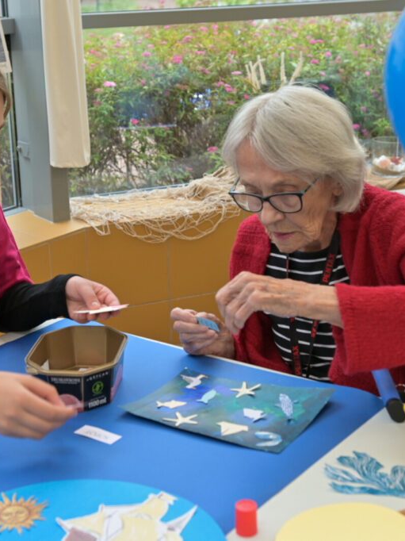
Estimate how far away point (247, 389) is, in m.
1.452
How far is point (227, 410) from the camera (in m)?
1.367
